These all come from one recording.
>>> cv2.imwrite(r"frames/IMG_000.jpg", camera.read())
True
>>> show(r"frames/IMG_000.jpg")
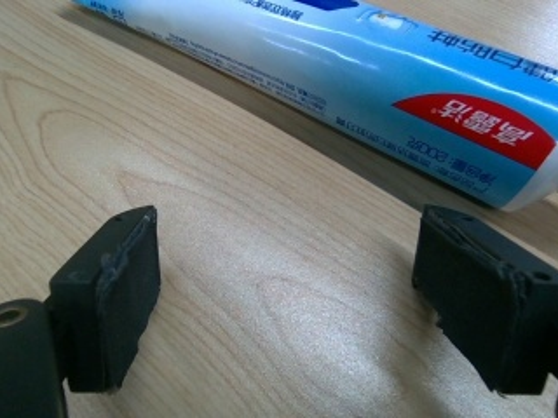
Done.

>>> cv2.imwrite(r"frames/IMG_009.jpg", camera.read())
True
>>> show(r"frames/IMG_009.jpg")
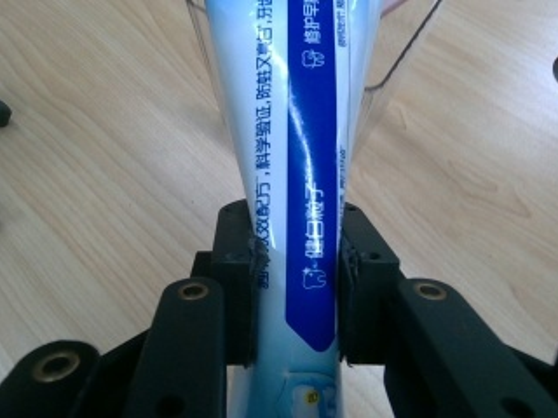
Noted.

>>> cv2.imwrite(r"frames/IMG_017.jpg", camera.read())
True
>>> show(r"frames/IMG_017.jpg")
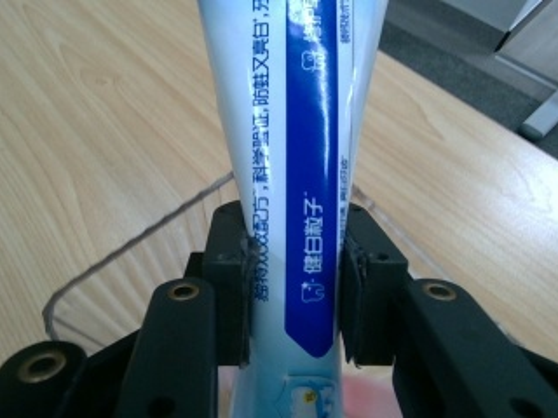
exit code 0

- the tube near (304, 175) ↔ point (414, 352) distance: 3.9 cm
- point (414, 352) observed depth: 6.7 cm
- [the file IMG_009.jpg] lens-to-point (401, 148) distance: 27.7 cm
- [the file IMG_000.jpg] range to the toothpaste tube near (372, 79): 10.8 cm
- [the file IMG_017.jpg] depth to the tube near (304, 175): 8.1 cm
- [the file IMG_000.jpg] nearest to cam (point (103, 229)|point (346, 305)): point (103, 229)
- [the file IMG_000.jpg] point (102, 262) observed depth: 6.4 cm
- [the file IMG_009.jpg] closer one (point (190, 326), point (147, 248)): point (190, 326)
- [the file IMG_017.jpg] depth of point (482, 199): 25.9 cm
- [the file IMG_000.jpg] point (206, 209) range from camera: 11.7 cm
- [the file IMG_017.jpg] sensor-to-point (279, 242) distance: 8.2 cm
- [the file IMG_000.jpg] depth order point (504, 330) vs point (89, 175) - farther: point (89, 175)
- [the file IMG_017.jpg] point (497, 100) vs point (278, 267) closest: point (278, 267)
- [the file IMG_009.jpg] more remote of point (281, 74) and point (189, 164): point (189, 164)
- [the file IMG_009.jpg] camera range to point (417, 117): 28.7 cm
